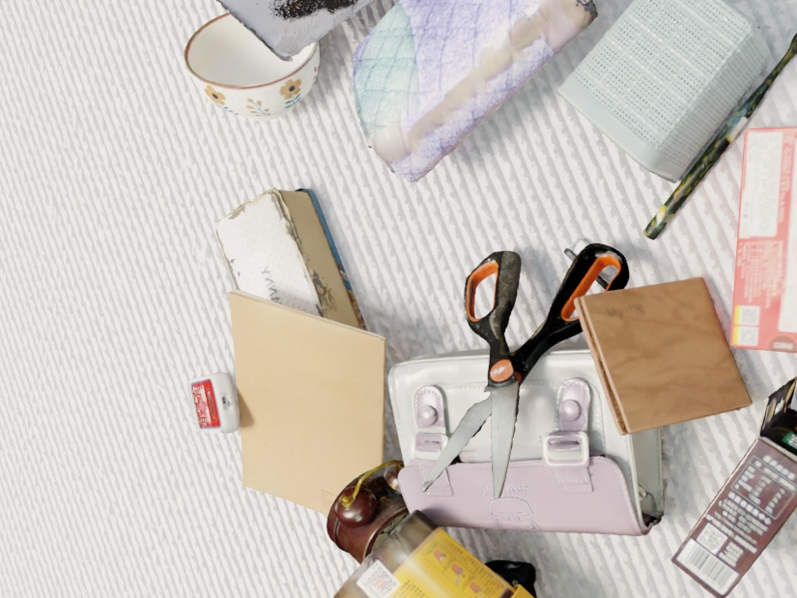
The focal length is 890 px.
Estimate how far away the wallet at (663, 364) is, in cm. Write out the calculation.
Edges: (636, 287), (684, 422)
True size across the line of sight: about 9.9 cm
Size in pixels = sqrt((684 - 636)^2 + (422 - 287)^2) = 143 px
Distance from the camera = focal length * true size / size in pixels = 890 * 9.9 / 143 = 61.6 cm
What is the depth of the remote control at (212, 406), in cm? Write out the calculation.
Edges: (219, 373), (219, 431)
True size across the line of sight: about 5.6 cm
Size in pixels = 431 - 373 = 58 px
Distance from the camera = focal length * true size / size in pixels = 890 * 5.6 / 58 = 85.9 cm
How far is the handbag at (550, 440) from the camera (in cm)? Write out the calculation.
Edges: (397, 436), (660, 436)
True size across the line of sight: about 20.3 cm
Size in pixels = 660 - 397 = 263 px
Distance from the camera = focal length * true size / size in pixels = 890 * 20.3 / 263 = 68.7 cm
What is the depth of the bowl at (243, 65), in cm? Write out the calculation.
Edges: (185, 48), (311, 88)
True size across the line of sight: about 11.7 cm
Size in pixels = sqrt((311 - 185)^2 + (88 - 48)^2) = 132 px
Distance from the camera = focal length * true size / size in pixels = 890 * 11.7 / 132 = 78.9 cm
